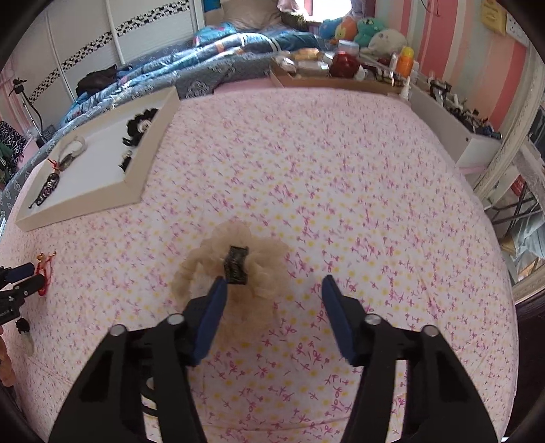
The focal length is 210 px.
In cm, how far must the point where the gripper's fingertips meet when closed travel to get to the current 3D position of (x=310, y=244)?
4.5

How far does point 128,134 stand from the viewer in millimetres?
248

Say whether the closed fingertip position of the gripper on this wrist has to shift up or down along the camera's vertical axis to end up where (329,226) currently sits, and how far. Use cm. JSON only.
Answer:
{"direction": "up", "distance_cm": 3.4}

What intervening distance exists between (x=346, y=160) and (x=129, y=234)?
0.760 ft

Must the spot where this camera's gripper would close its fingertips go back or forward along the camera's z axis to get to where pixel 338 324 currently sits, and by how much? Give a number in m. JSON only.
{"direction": "back", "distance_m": 0.046}

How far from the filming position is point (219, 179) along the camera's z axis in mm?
195

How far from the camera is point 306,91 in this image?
0.300 metres

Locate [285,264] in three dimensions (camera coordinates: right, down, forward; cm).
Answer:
(0.9, 2.9, 15.0)

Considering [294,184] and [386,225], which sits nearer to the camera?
[386,225]

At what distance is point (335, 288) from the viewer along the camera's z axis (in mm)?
100

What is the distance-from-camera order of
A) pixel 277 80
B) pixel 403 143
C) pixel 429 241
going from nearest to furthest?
pixel 429 241
pixel 403 143
pixel 277 80

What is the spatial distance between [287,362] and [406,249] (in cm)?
12.8

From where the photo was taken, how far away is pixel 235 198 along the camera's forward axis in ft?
0.598

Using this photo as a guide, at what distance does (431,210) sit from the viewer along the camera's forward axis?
0.557ft

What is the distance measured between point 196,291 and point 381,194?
180 millimetres

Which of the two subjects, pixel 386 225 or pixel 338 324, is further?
pixel 386 225

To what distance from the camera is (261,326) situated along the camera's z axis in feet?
0.416

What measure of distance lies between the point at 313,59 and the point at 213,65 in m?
0.319

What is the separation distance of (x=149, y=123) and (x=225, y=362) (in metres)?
0.315

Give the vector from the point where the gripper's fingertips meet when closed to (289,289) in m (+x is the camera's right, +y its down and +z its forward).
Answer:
(0.010, 0.009, 0.011)

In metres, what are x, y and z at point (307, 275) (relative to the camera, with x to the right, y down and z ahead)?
(0.025, 0.036, 0.145)

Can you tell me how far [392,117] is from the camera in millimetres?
260

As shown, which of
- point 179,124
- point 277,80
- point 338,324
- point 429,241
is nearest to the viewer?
point 338,324

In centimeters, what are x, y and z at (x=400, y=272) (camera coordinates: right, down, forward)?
(10.1, 3.8, 14.0)

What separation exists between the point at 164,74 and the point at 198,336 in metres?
1.352

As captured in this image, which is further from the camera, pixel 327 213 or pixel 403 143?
pixel 403 143

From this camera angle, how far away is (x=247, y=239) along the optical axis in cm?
14.5
